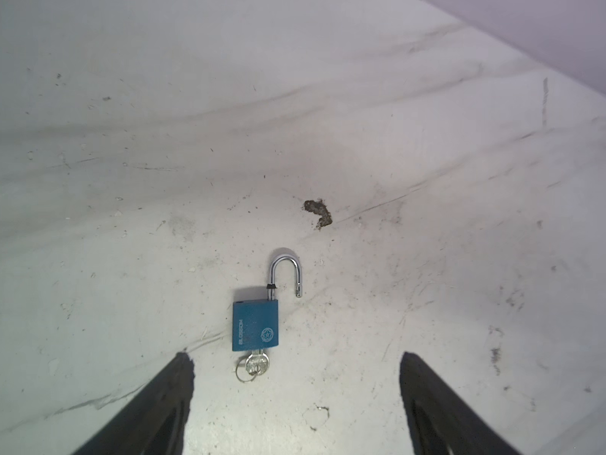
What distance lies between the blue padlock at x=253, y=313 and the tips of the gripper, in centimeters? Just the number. 12.0
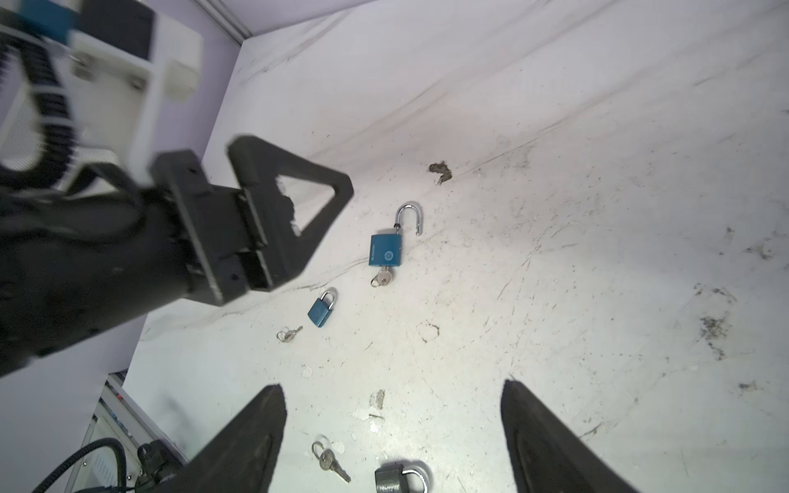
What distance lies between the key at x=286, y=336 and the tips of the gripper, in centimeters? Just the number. 31.4
